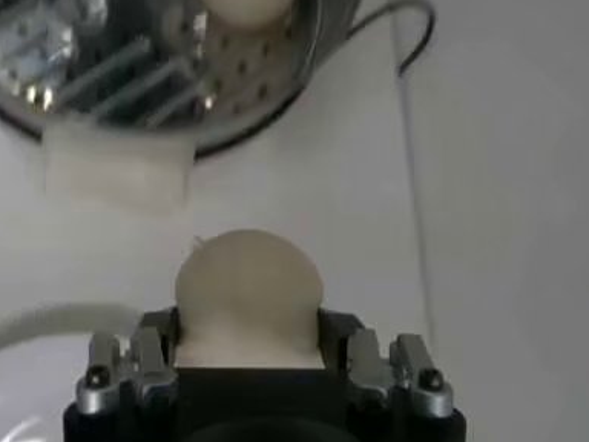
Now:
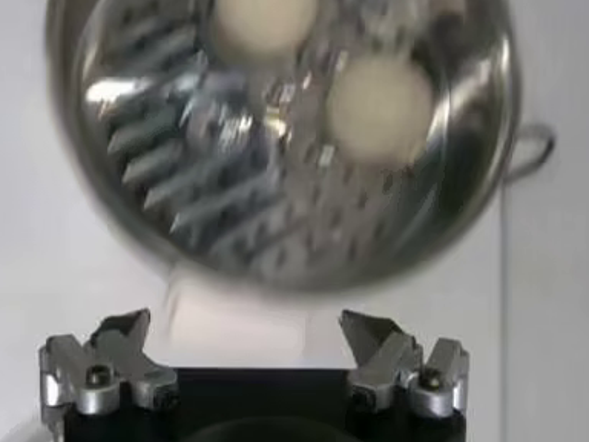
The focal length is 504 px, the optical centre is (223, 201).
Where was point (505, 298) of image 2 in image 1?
[409, 185]
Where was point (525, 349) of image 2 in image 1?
[433, 230]
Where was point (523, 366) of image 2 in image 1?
[433, 246]
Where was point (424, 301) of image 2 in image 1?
[331, 197]
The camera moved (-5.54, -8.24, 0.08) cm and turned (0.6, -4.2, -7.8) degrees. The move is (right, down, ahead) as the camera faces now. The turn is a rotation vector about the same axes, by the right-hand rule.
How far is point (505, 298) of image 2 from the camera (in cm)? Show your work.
In image 1: (409, 185)
Lens distortion: small
Without the rotation = (409, 185) rotated by (-0.6, 4.2, 7.8) degrees = (452, 219)
Disparity in y = 219 - 298 = -79 px
Pixels from centre = 219 - 201 = 18 px
Depth = (focal length × move down - pixels from centre × move ahead) / disparity = (504 × (-8.24) - 18 × 0.08) / (-79) = (-4152.96 - 1.44) / (-79) = -4154.4 / (-79) = 52.6 cm
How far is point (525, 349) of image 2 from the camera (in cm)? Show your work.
In image 1: (433, 230)
Lens distortion: small
Without the rotation = (433, 230) rotated by (-0.6, 4.2, 7.8) degrees = (471, 268)
Disparity in y = 268 - 349 = -81 px
Pixels from centre = 268 - 201 = 67 px
Depth = (focal length × move down - pixels from centre × move ahead) / disparity = (504 × (-8.24) - 67 × 0.08) / (-81) = (-4152.96 - 5.36) / (-81) = -4158.32 / (-81) = 51.3 cm
